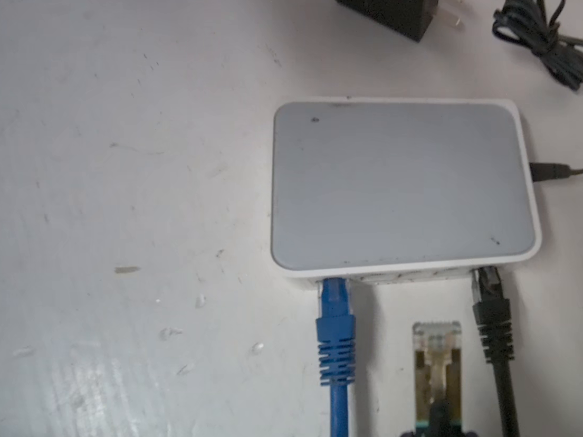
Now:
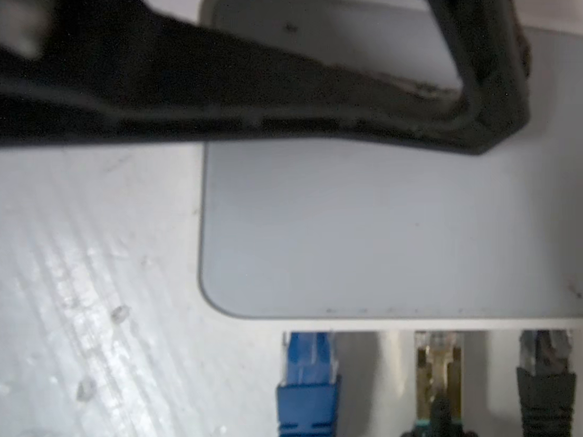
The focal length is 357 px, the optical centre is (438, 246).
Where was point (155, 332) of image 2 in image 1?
[240, 265]
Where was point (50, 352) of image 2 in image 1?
[179, 280]
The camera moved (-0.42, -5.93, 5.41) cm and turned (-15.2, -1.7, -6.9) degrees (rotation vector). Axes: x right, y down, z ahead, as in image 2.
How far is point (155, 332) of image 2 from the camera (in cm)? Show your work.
In image 1: (240, 265)
Lens distortion: small
Without the rotation = (240, 265) rotated by (15.2, 1.7, 6.9) degrees = (253, 146)
Shift in y = 146 - 332 = -186 px
Pixels from centre = 146 - 246 = -100 px
Depth = (focal length × move down - pixels from centre × move ahead) / shift = (357 × (-5.93) - (-100) × 5.41) / (-186) = (-2117.01 - (-541)) / (-186) = -1576.01 / (-186) = 8.5 cm
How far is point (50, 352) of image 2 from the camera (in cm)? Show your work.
In image 1: (179, 280)
Lens distortion: small
Without the rotation = (179, 280) rotated by (15.2, 1.7, 6.9) degrees = (193, 154)
Shift in y = 154 - 352 = -198 px
Pixels from centre = 154 - 246 = -92 px
Depth = (focal length × move down - pixels from centre × move ahead) / shift = (357 × (-5.93) - (-92) × 5.41) / (-198) = (-2117.01 - (-497.72)) / (-198) = -1619.29 / (-198) = 8.2 cm
